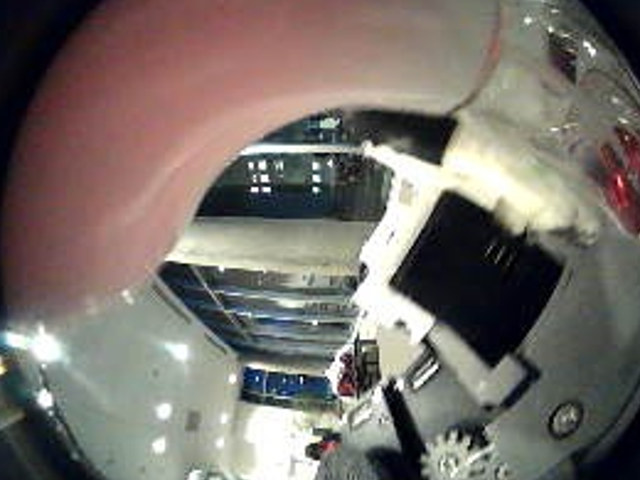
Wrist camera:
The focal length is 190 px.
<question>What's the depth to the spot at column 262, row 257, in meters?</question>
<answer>approx. 1.879 m</answer>
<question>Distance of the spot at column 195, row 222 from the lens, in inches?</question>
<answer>approx. 79.5 in</answer>
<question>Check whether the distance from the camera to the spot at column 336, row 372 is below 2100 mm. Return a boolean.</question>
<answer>true</answer>
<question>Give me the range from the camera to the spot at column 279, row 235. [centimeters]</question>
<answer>approx. 186.1 cm</answer>
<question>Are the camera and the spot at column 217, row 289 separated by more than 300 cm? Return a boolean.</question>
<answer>true</answer>
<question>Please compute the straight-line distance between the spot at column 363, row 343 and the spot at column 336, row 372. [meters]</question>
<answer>approx. 0.413 m</answer>
